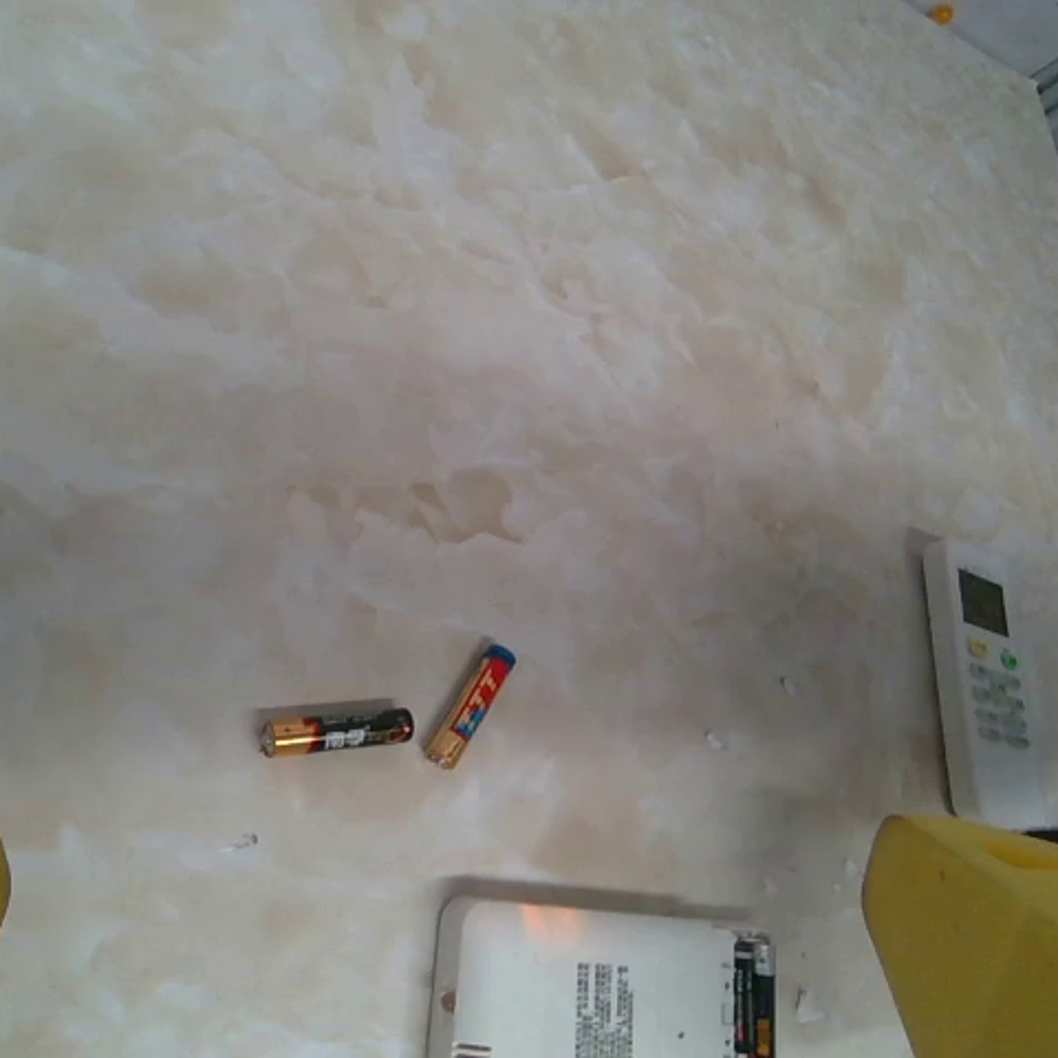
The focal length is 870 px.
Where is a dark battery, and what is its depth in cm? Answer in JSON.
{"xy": [298, 737], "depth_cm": 23.3}
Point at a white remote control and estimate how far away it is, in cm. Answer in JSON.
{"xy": [979, 660], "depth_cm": 39.3}
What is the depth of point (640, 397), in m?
0.353
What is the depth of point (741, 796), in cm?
31.9
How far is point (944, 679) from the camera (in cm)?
39.0
